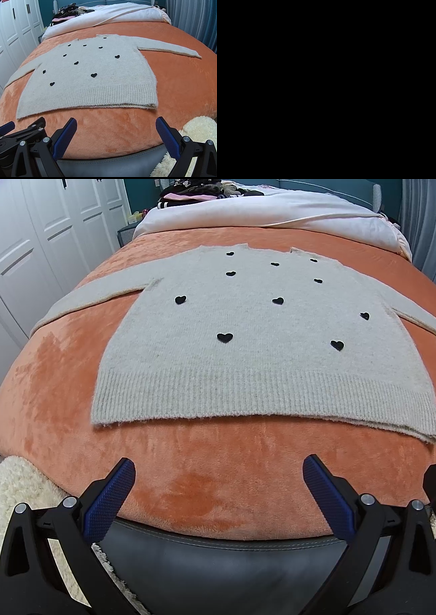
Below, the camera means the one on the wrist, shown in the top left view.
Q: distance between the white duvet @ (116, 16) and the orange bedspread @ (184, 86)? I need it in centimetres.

108.5 cm

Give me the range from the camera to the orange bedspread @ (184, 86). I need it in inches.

10.4 in

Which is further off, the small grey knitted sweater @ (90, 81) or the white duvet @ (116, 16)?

the white duvet

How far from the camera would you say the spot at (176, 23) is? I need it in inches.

51.3 in

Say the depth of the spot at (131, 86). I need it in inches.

10.5 in

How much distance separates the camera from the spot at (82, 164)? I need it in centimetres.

16.4 cm

